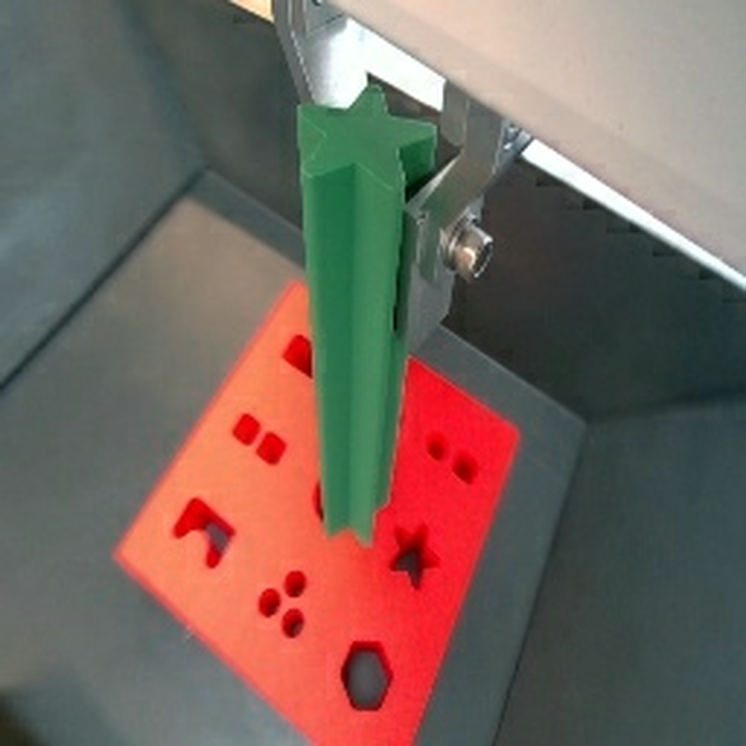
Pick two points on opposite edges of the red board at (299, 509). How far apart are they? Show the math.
Actual size ≈ 22.9 cm
Opposite edges: (191, 439), (458, 611)
Size in pixels = √((458 - 191)² + (611 - 439)²) = 318 px
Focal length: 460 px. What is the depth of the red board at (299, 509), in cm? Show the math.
Distance from the camera = focal length × actual size / size in pixels = 460 × 22.9 / 318 = 33.1 cm
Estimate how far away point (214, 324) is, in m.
0.471
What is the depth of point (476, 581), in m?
0.383
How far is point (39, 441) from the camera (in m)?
0.414
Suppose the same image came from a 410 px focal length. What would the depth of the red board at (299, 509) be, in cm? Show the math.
Distance from the camera = focal length × actual size / size in pixels = 410 × 22.9 / 318 = 29.5 cm
